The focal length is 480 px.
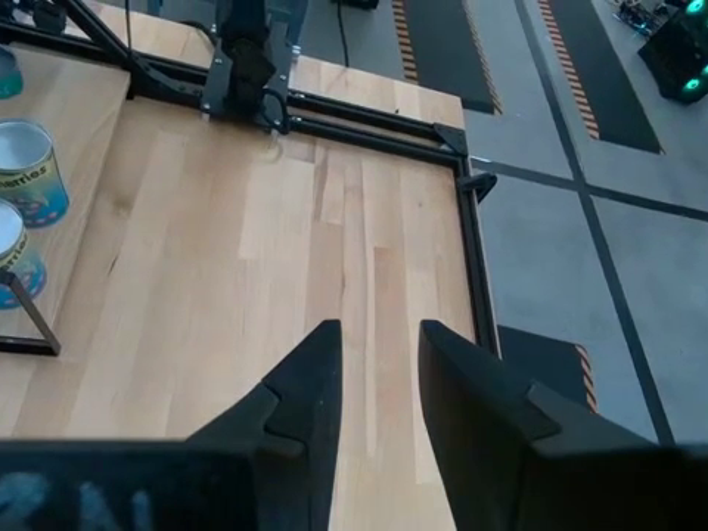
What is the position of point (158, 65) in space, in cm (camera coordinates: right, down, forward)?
(-30.0, -30.6, 70.9)

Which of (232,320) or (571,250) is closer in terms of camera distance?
(232,320)

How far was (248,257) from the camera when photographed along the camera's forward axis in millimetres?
624

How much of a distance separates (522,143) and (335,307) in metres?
2.086

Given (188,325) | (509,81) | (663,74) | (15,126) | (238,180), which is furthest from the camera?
(663,74)

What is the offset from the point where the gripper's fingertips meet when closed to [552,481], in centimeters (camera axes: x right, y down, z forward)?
(1.8, 0.6, -5.7)

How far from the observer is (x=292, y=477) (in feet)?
0.168

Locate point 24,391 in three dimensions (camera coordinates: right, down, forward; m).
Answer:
(-0.337, 0.129, 0.464)

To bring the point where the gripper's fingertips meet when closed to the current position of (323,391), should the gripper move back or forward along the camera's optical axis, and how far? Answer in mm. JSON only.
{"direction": "back", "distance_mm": 38}

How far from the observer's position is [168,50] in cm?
75.3

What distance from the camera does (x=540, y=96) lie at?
2.683m

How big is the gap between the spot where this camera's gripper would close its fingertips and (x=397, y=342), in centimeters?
52.9

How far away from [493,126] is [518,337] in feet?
3.758

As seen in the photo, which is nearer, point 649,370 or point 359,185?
point 359,185

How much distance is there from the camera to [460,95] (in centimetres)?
245.9

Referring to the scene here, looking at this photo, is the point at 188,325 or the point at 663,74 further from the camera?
the point at 663,74

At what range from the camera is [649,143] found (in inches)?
109.22

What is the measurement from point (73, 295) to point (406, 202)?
1.596 feet

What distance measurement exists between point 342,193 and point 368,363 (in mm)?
267

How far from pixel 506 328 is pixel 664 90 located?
2.395 meters

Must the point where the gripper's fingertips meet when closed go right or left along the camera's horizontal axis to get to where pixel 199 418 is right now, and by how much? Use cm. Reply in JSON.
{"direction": "left", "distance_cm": 17.2}

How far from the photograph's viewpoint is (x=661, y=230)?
94.70 inches

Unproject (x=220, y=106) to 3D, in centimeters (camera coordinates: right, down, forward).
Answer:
(-20.2, -24.0, 70.7)

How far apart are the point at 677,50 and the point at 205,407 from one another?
12.276 feet

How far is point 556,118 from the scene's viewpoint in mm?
2618

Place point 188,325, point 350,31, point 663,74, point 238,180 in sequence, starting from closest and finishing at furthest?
point 188,325 → point 238,180 → point 350,31 → point 663,74

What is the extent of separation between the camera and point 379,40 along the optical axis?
248.7cm
